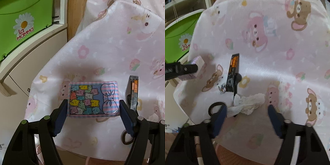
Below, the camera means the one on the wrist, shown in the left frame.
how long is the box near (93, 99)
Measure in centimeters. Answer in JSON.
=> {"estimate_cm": 6.8}
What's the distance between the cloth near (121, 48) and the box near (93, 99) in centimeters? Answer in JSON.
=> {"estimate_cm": 10.7}
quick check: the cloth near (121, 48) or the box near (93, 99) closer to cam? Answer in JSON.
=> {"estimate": "box"}
